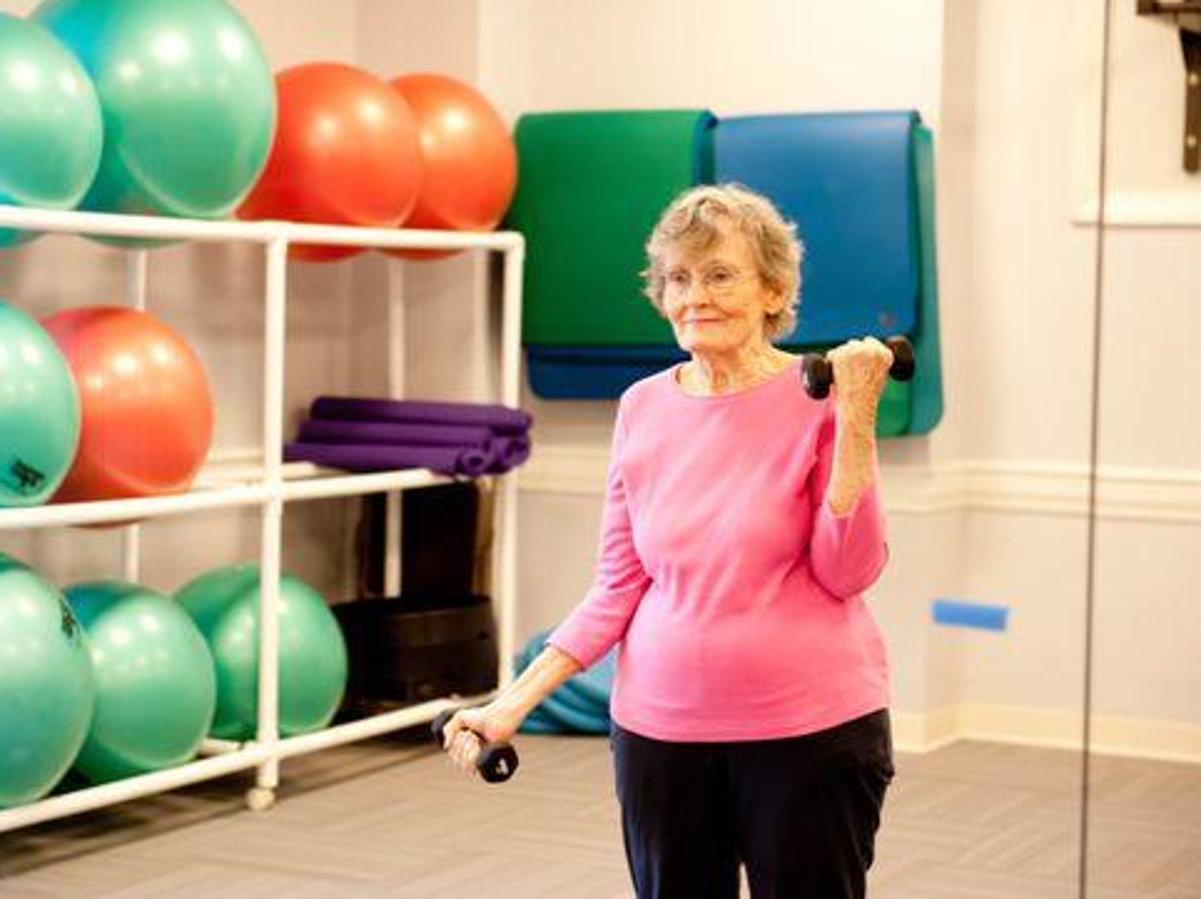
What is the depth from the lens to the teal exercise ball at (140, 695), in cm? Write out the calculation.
Edges: (119, 581), (119, 780)
Real span across the line of sight ≈ 35.6 cm
Span in pixels = 780 − 581 = 199 px
Focal length ≈ 2270 px
Distance = focal length × real span ÷ span in pixels = 2270 × 35.6 ÷ 199 = 406.1 cm
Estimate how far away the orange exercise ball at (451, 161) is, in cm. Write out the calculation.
Edges: (452, 76), (452, 231)
Real span across the line of sight ≈ 33.3 cm
Span in pixels = 231 − 76 = 155 px
Distance = focal length × real span ÷ span in pixels = 2270 × 33.3 ÷ 155 = 487.7 cm
